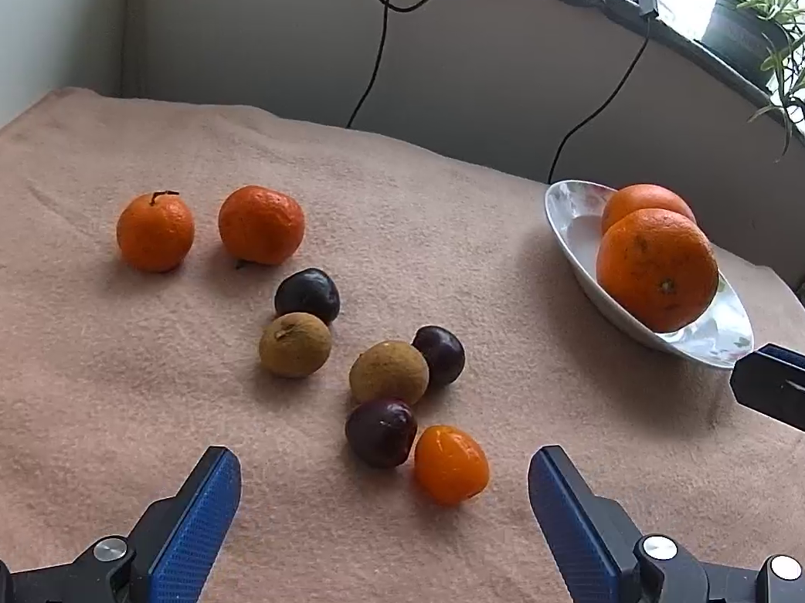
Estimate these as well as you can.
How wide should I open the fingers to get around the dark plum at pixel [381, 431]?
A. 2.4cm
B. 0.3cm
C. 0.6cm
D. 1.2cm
A

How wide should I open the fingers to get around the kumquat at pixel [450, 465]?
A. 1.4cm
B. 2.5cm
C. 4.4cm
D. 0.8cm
B

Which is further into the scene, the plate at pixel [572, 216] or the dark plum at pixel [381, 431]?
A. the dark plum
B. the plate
B

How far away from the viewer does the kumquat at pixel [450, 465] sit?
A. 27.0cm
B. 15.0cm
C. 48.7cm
B

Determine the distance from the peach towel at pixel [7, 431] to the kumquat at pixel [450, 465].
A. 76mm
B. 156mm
B

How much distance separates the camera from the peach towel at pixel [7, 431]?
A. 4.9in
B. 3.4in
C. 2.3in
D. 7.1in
A

